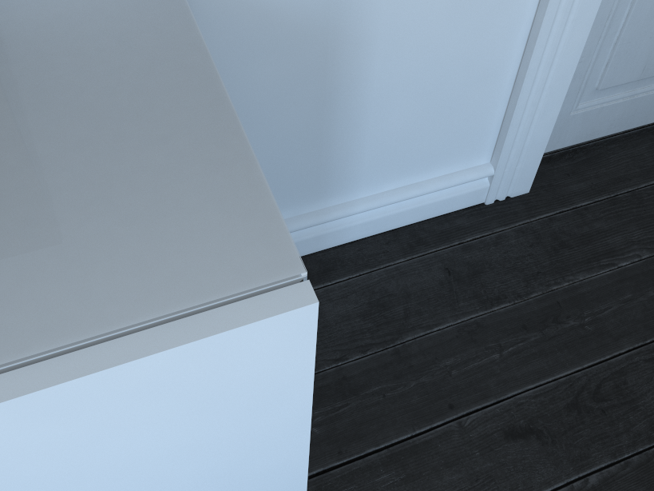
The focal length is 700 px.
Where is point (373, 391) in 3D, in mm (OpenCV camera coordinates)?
(87, 269, 1363)

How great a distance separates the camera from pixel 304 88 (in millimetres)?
1184

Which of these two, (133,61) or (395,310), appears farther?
(133,61)

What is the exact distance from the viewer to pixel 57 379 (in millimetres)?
561

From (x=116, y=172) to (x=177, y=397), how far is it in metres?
9.72

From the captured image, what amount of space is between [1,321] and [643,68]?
895 cm

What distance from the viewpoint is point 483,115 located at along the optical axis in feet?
4.69

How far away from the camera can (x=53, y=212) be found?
31.1 feet

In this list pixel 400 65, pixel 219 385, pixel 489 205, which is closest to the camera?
pixel 219 385

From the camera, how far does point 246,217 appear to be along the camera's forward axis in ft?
34.4

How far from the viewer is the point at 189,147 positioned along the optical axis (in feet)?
33.7

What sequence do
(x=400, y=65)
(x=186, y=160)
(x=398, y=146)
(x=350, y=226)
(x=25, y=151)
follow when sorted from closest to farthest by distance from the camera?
(x=400, y=65) → (x=398, y=146) → (x=350, y=226) → (x=25, y=151) → (x=186, y=160)

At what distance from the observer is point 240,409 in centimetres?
71

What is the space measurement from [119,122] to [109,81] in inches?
23.2

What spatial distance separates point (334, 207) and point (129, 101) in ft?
29.8

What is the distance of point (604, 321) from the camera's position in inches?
58.1

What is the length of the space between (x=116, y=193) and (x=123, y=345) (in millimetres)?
9733

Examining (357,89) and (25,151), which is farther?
(25,151)

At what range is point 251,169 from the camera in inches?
415

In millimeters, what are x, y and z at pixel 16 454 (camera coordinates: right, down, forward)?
(-259, 172, 616)

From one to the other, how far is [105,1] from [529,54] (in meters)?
9.38

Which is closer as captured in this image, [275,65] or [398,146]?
[275,65]

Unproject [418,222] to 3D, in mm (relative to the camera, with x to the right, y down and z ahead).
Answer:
(209, -53, 1609)
